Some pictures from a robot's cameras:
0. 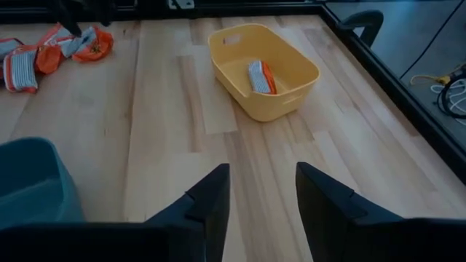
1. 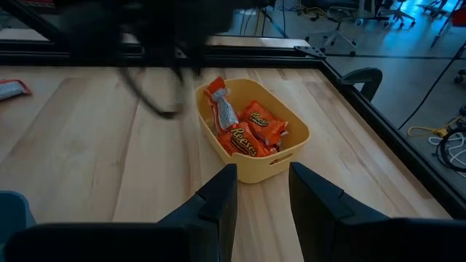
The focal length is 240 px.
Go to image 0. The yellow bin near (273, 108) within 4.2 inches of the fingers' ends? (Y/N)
N
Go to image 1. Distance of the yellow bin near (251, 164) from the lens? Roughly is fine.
10 inches from the camera.
